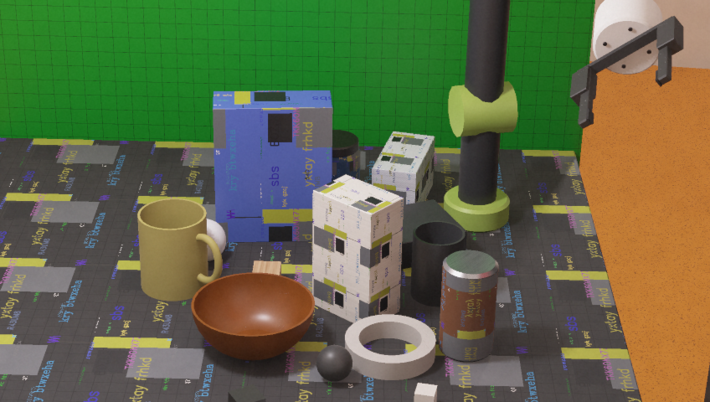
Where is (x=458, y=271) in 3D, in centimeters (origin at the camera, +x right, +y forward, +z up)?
(12.1, 176.4, -8.3)

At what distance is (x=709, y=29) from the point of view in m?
4.274

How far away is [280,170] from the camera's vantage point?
2.024 m

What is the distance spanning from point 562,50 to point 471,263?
1.998 feet

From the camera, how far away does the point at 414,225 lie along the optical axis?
2.038 meters

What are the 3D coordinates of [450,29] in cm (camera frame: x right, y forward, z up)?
(14.3, 226.9, 25.7)

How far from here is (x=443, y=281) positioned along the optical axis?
178.8cm

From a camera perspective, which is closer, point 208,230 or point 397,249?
point 397,249

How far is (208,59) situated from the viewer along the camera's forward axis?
7.536 feet

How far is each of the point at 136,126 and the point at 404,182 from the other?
0.488m

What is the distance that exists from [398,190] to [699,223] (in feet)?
5.102

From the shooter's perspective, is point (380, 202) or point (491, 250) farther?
point (491, 250)

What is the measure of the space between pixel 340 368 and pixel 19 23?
0.853 meters

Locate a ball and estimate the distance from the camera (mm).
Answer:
[334,363], 1748 mm

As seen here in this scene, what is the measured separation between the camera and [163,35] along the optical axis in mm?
2280

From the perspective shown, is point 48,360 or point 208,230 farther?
point 208,230

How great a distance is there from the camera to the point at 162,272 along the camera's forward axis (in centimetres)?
191.1

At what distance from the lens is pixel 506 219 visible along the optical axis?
212.2 cm
